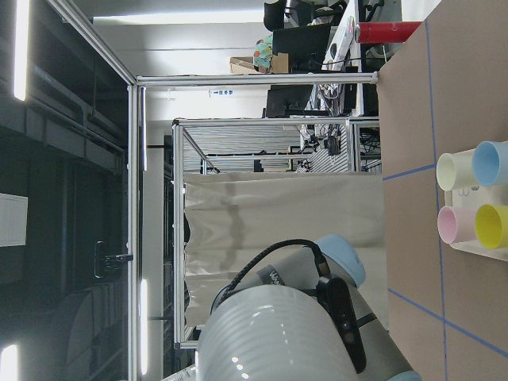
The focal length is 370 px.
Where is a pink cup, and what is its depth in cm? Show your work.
Pixel: (456, 221)
Opposite edges: (456, 207), (457, 241)
Size in the image = sqrt((457 - 456)**2 + (241 - 207)**2) = 34 px
Physical size ~ 6.6 cm
Distance = focal length * physical size / size in the image = 370 * 6.6 / 34 = 71.8 cm
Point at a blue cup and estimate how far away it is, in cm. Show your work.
Pixel: (490, 154)
Opposite edges: (490, 141), (490, 186)
Size in the image = 186 - 141 = 45 px
Physical size ~ 7.4 cm
Distance = focal length * physical size / size in the image = 370 * 7.4 / 45 = 60.8 cm
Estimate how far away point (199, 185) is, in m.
1.900
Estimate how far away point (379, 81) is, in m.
1.352
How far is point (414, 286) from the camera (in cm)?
109.2
